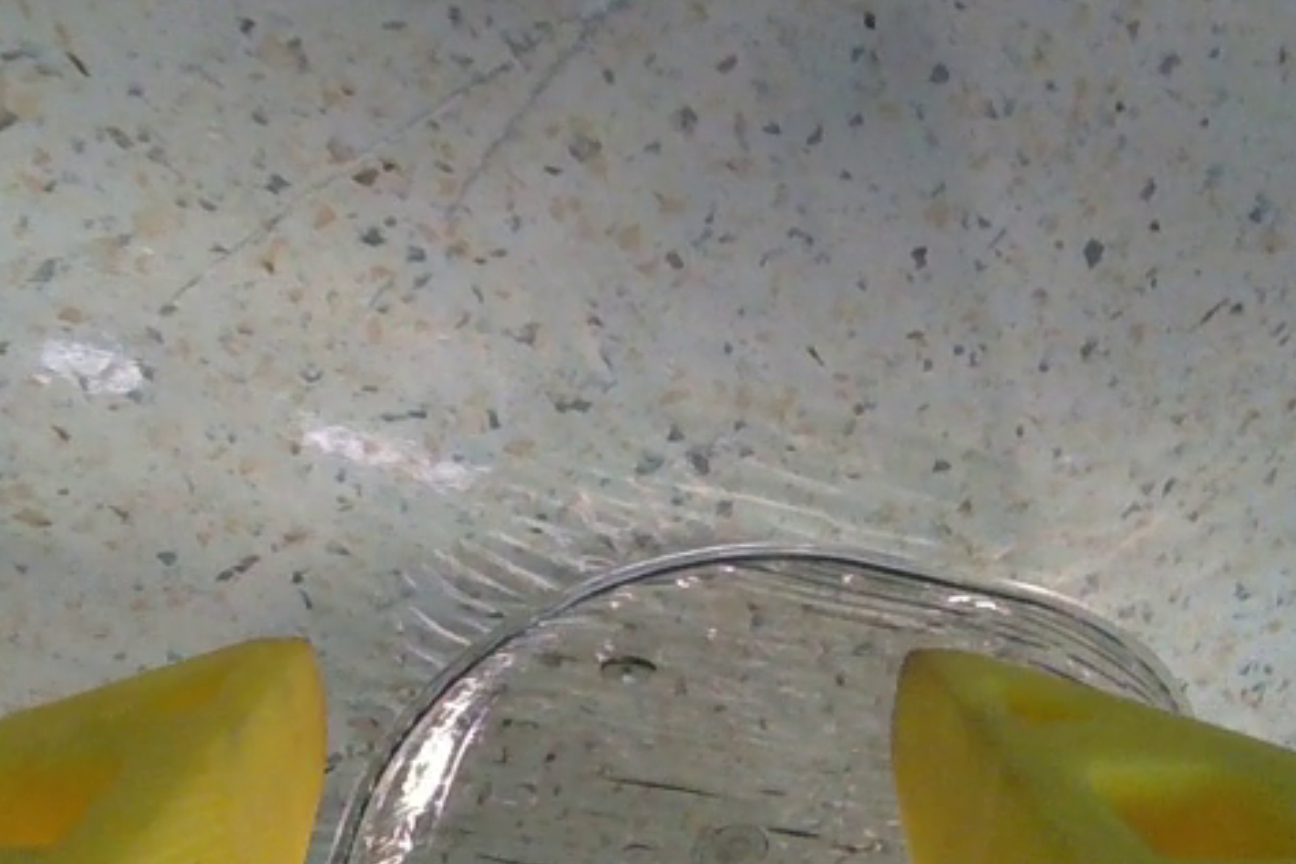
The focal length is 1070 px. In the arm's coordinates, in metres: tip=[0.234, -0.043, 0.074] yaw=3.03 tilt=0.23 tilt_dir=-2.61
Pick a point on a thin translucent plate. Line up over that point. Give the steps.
Thin translucent plate: pixel (641, 780)
Where the gripper would land: (526, 403)
Error right in the picture ~ 0.018 m
Error up in the picture ~ -0.071 m
Picture right, in the arm's axes = (cos(yaw), sin(yaw)) = (cos(3.03), sin(3.03)) = (-0.994, 0.111)
Picture up, in the arm's axes = (-sin(yaw), cos(yaw)) = (-0.111, -0.994)
Move = error right * picture right + error up * picture up = 0.018 * (-0.994, 0.111) + (-0.071) * (-0.111, -0.994) = (-0.010, 0.073) m
New position = tip + move = (0.234, -0.043) + (-0.010, 0.073) = (0.224, 0.030) m
Length of the move = sqrt((-0.010)**2 + 0.073**2) = 0.074 m
Already lined up (within 0.02 m)? 0.074 >= 0.02, so no
